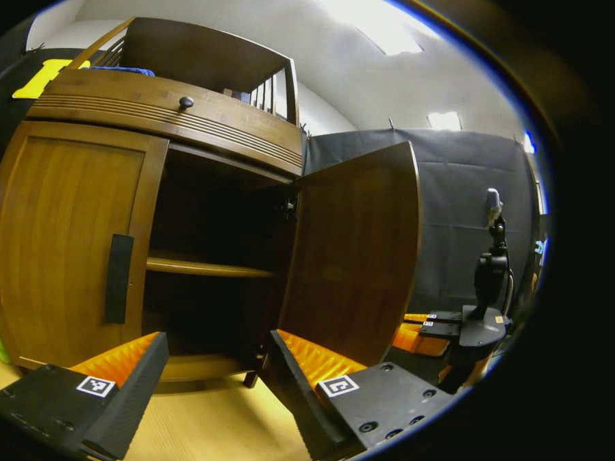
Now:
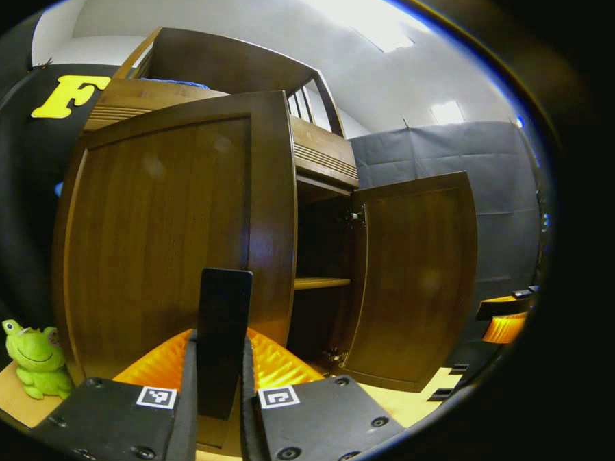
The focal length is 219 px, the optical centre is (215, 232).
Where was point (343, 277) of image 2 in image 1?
[273, 269]
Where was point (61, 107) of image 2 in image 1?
[39, 88]
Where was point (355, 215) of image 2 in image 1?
[290, 205]
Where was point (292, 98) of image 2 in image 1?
[260, 87]
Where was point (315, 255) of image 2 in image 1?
[250, 244]
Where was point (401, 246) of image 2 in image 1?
[336, 242]
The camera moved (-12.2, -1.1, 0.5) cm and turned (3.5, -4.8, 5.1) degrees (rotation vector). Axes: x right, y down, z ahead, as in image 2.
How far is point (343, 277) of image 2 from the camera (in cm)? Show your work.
In image 1: (273, 269)
Lens distortion: too large to triangulate
Depth by eye ≈ 42.3 cm
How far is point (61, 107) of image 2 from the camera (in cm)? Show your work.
In image 1: (39, 88)
Lens distortion: too large to triangulate
Depth by eye ≈ 55.0 cm
